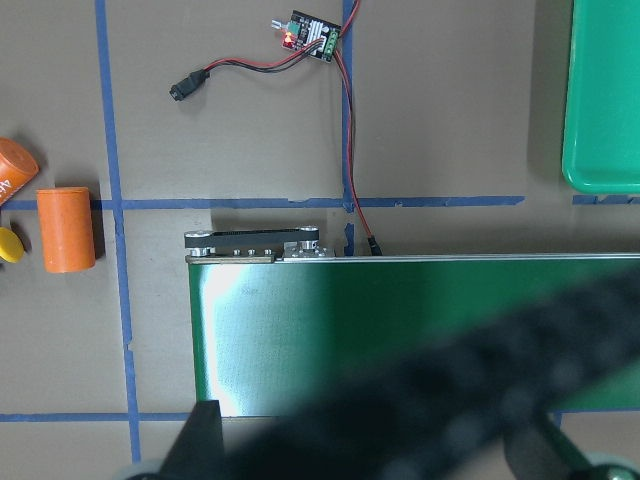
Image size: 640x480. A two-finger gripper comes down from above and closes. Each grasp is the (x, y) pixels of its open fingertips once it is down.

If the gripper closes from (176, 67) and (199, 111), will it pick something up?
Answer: Yes

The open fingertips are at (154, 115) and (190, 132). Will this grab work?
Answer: No

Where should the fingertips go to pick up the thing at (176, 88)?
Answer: [[180, 71], [202, 101]]

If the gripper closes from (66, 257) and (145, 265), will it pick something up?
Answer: No

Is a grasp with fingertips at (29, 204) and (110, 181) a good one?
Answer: Yes

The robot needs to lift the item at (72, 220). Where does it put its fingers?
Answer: [[37, 226], [111, 228]]

